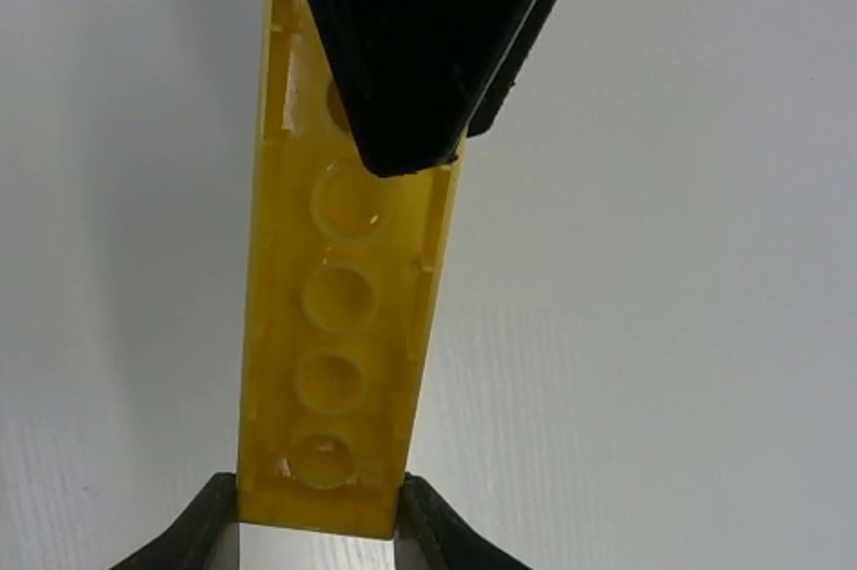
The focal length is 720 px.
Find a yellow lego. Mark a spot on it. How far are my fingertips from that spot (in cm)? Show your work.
Where the fingertips would meet: at (319, 490), depth ≈ 14.9 cm
Yellow lego: at (345, 240), depth ≈ 11.3 cm
Ahead = object depth - fingertip depth = 11.3 - 14.9 = -3.6 cm
Right of the fingertips ≈ 0.5 cm
Down from the fingertips ≈ -4.5 cm
Total distance = sqrt(ahead^2 + right^2 + down^2) = sqrt((-3.6)^2 + 0.5^2 + (-4.5)^2) = 5.8 cm
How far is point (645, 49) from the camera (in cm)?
30.7
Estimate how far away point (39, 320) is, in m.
0.30
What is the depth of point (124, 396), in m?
0.31
